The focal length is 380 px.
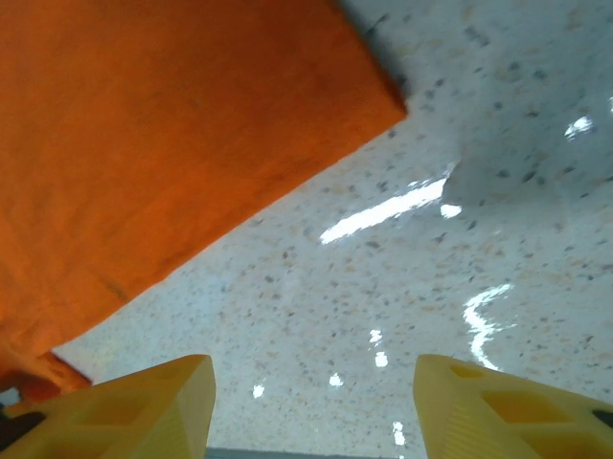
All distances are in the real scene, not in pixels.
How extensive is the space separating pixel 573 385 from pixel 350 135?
12.2cm

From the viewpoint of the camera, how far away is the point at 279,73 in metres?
0.094

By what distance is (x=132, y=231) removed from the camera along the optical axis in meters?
0.162

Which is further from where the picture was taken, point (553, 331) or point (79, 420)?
point (553, 331)

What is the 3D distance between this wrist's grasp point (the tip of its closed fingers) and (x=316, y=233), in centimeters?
4.9

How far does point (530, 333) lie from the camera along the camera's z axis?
0.407ft

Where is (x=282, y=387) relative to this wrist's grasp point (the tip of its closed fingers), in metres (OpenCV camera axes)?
(-0.016, 0.055, 0.123)

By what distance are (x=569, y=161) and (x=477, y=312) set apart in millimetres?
59

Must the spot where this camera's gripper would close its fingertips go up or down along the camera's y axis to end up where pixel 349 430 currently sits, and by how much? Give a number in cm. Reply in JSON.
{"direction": "down", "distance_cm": 8.5}

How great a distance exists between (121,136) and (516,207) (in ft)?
0.408

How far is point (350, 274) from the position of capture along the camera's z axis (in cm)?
13.5

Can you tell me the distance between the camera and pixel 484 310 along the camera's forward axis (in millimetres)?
124

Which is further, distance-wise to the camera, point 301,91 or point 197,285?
point 197,285

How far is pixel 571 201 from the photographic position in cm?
9.1

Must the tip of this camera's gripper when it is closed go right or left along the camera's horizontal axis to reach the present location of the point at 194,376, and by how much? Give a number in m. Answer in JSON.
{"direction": "left", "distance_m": 0.025}

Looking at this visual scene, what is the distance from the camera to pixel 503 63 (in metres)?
0.078

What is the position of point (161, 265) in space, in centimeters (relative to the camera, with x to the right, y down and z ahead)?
(-6.7, 1.5, 17.1)

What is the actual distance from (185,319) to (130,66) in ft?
0.444

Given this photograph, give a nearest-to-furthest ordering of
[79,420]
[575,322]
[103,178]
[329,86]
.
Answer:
[79,420]
[329,86]
[575,322]
[103,178]

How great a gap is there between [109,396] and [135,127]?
8.6 cm

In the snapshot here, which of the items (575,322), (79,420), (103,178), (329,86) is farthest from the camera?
(103,178)

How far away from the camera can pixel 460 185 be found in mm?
99

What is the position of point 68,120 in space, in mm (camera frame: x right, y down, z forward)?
(-84, -40, 130)

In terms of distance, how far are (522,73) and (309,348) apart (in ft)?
0.460

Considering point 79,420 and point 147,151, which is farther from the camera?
point 147,151

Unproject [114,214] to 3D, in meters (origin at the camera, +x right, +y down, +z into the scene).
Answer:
(-0.082, -0.008, 0.158)

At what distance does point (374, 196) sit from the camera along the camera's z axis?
0.110m
